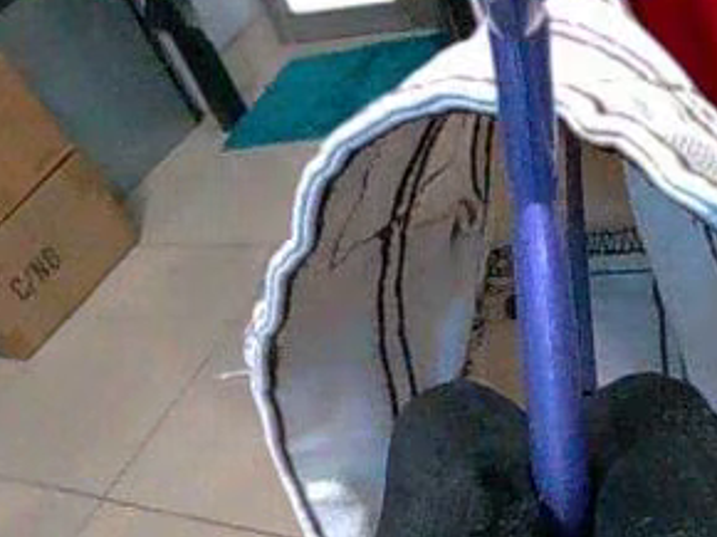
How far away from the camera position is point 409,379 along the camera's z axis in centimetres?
14.8

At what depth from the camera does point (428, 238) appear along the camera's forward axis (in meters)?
0.14

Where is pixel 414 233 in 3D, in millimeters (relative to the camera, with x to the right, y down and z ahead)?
(8, -5, 141)

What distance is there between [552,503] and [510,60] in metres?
0.03

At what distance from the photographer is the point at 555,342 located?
3.12 inches

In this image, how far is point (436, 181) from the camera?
5.41 inches

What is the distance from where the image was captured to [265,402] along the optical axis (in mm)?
143

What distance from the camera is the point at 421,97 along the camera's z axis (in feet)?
0.37

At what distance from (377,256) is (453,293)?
0.048ft

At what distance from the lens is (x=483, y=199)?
0.14 metres

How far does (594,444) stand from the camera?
0.261 ft

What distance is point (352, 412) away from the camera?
14.5 centimetres

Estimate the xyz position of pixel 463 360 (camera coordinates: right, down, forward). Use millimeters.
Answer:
(16, 14, 151)

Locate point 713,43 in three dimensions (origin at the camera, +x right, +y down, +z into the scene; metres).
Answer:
(0.275, -0.175, 0.765)
